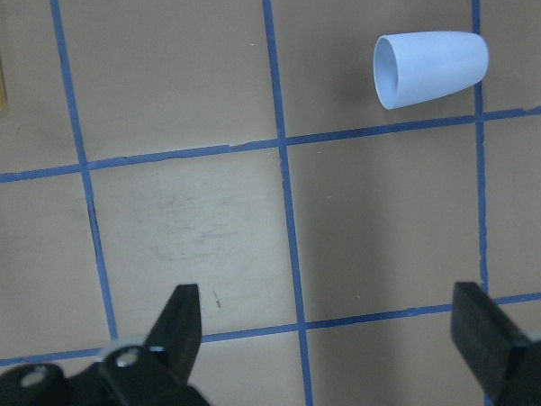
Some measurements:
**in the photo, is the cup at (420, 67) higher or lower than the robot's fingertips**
Higher.

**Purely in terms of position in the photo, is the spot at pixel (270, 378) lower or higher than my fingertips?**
Lower.

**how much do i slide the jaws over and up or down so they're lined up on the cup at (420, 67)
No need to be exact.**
Right by 110mm, up by 103mm.

